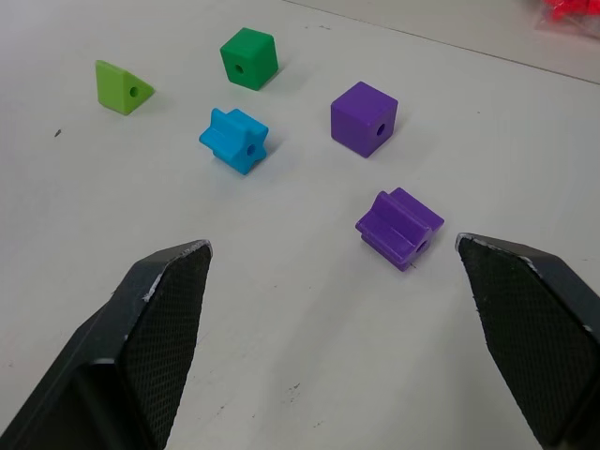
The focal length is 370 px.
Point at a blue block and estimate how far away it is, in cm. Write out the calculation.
Pixel: (234, 136)
Edges: (211, 121), (264, 157)
Apparent span = √((264 - 211)² + (157 - 121)²) = 64 px
Actual span ≈ 3.8 cm
Depth = focal length × actual span / apparent span = 370 × 3.8 / 64 = 22.0 cm
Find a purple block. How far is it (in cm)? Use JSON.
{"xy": [363, 114], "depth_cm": 20.6}
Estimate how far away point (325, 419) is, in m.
0.146
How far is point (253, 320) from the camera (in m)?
0.172
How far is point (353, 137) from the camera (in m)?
0.218
